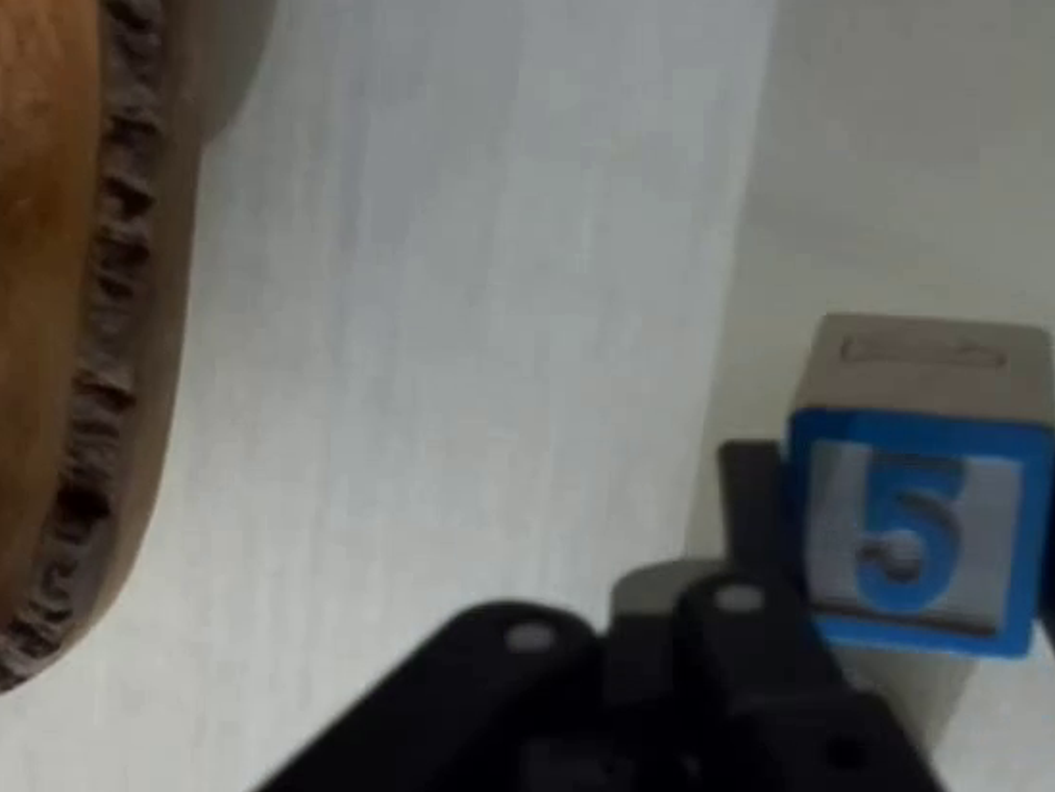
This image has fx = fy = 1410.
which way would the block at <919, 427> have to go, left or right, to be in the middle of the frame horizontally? left
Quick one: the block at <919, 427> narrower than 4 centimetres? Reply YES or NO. YES
